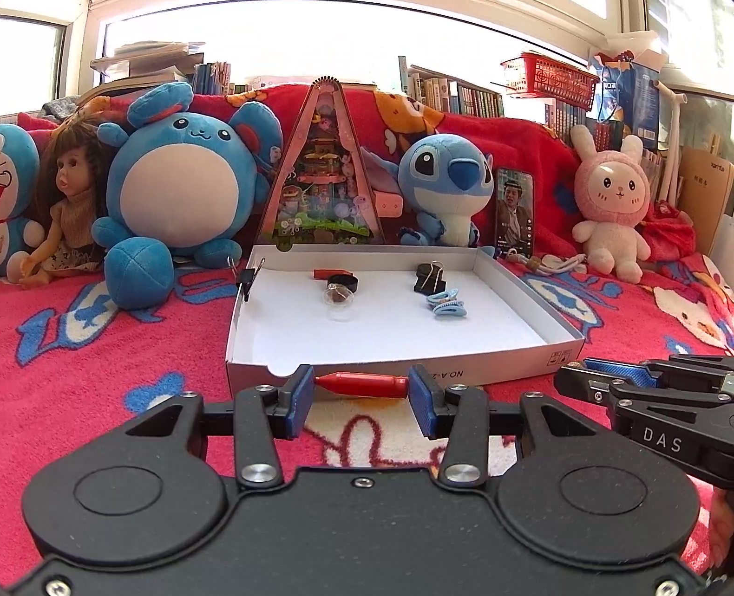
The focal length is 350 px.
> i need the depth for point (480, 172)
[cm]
43.6 cm
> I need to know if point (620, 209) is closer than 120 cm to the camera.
Yes
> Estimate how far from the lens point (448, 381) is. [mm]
247 mm
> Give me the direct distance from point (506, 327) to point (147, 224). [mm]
415 mm
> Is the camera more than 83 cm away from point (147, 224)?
No
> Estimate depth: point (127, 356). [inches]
9.4 in
